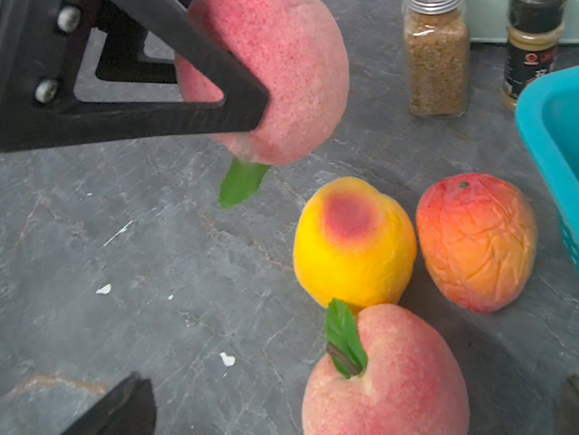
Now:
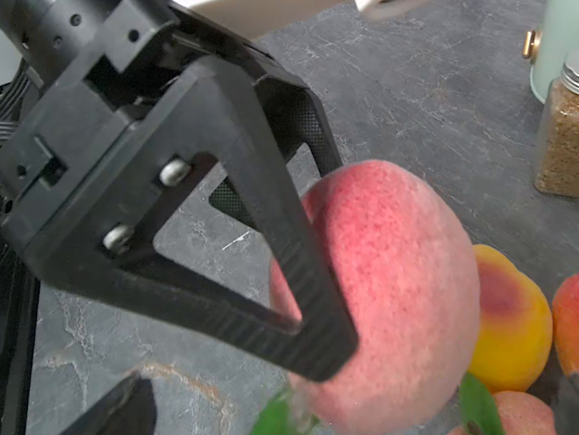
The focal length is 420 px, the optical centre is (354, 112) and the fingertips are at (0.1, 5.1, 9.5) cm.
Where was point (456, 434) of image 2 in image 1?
[322, 361]
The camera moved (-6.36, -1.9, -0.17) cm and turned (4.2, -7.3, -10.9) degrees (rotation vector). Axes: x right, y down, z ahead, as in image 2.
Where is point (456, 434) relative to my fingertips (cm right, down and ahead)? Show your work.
Same point in image 1: (322, 361)
Lens distortion: small
With the camera's turn undone = (322, 361) rotated by (-4.2, 7.3, 10.9) degrees = (324, 396)
Disparity in x = 324 - 456 = -132 px
Pixels from centre = 324 - 354 = -30 px
Depth = (focal length * move right - pixels from centre * move ahead) / disparity = (420 * (-6.36) - (-30) * (-0.17)) / (-132) = (-2671.2 - 5.1) / (-132) = -2676.3 / (-132) = 20.3 cm
Right of the camera: about 4.9 cm
Down from the camera: about 14.5 cm
Offset = (right, down, depth) - fingertips = (4.9, 14.5, 20.3) - (0.1, 5.1, 9.5) = (4.8, 9.4, 10.8) cm
Between the fingers? no
